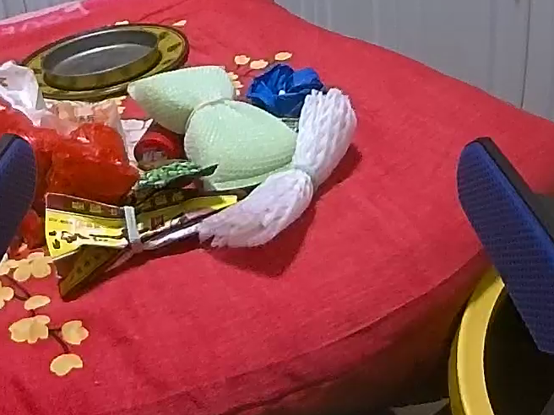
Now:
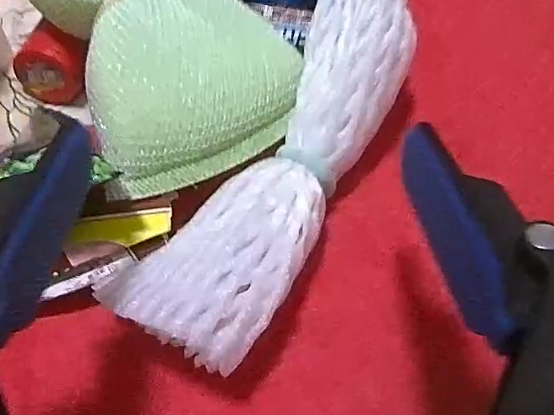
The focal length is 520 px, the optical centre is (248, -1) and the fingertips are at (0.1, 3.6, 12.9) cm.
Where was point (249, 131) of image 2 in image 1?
[273, 165]
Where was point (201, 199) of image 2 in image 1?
[251, 189]
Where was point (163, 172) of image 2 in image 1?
[232, 180]
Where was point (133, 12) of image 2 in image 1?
[211, 113]
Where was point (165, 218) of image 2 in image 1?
[233, 199]
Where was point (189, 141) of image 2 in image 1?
[245, 166]
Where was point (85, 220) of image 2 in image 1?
[195, 198]
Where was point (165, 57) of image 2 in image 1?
[230, 131]
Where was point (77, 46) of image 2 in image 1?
[174, 135]
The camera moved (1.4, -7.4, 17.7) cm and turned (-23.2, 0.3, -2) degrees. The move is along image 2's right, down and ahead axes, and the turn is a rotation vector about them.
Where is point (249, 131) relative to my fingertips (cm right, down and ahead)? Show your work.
In image 1: (273, 165)
Lens distortion: small
With the camera's turn undone = (273, 165) rotated by (23.2, -0.3, 2) degrees = (267, -50)
Shift in y = -50 − 131 = -181 px
Pixels from centre = -50 − (-1) = -49 px
Depth = (focal length × move down − pixels from centre × move ahead) / shift = (520 × (-7.4) − (-49) × 17.7) / (-181) = (-3848 − (-867.3)) / (-181) = -2980.7 / (-181) = 16.5 cm
Right of the camera = (x − centre x) × depth / focal length = (249 − 248) × 16.5 / 520 = 0.0 cm
Down from the camera = (y − centre y) × depth / focal length = (131 − (-1)) × 16.5 / 520 = 4.2 cm
From the fingertips = (right, down, depth) − fingertips = (0.0, 4.2, 16.5) − (0.1, 3.6, 12.9) = (-0.1, 0.6, 3.6) cm
Between the fingers? no
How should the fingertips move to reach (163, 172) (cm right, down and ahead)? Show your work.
In image 1: (232, 180)
Lens distortion: small
With the camera's turn undone = (232, 180) rotated by (23.2, -0.3, 2) degrees = (228, -38)
Shift in y = -38 − 172 = -210 px
Pixels from centre = -38 − (-1) = -37 px
Depth = (focal length × move down − pixels from centre × move ahead) / shift = (520 × (-7.4) − (-37) × 17.7) / (-210) = (-3848 − (-654.9)) / (-210) = -3193.1 / (-210) = 15.2 cm
Right of the camera ≈ -2.6 cm
Down from the camera ≈ 5.3 cm
From the fingertips = (right, down, depth) − fingertips = (-2.6, 5.3, 15.2) − (0.1, 3.6, 12.9) = (-2.7, 1.7, 2.3) cm
Between the fingers? no
